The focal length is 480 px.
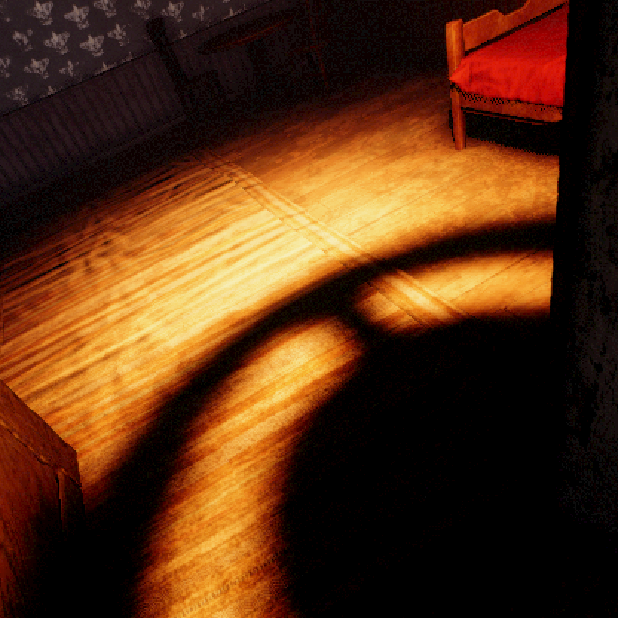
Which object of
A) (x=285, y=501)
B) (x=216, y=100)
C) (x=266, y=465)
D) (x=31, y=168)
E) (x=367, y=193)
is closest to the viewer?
(x=285, y=501)

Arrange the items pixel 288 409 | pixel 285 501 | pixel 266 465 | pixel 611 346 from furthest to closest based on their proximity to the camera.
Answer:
pixel 288 409 → pixel 266 465 → pixel 285 501 → pixel 611 346

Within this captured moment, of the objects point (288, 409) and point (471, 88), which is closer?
point (288, 409)

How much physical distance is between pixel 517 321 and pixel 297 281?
4.21 feet

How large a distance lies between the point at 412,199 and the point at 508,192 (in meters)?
0.62

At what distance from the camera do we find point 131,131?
299 inches

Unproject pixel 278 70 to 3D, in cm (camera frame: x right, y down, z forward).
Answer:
(-48, -372, 819)

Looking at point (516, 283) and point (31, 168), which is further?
point (31, 168)

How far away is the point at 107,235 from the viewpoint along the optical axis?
453 cm

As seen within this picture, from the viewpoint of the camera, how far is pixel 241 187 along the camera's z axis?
444 cm

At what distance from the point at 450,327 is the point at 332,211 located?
169cm

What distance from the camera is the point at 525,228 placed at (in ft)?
9.02

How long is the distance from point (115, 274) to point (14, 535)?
104 inches

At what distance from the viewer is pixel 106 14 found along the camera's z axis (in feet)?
22.9

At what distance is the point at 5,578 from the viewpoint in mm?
1254

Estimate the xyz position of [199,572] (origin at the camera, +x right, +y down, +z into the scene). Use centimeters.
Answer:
(-39, 95, 159)

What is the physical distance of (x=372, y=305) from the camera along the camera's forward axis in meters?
2.53

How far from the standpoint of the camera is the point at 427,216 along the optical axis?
3178mm

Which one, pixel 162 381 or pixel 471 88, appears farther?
pixel 471 88

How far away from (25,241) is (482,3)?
5.06 metres

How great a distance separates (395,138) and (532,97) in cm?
153

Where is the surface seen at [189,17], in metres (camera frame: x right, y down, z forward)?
(-1.70, -4.07, 7.41)

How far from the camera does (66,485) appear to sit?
195 cm
